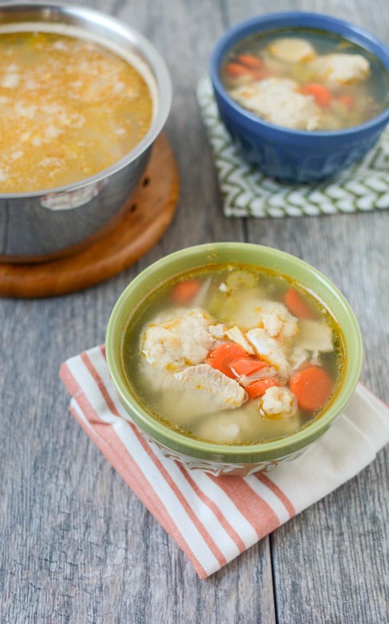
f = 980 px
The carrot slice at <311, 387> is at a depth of 56.4 cm.
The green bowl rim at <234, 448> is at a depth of 52.0 cm.
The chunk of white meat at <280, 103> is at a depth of 74.2 cm.
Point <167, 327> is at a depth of 58.0 cm.
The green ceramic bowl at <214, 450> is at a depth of 51.9 cm.
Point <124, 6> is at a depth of 97.4 cm.
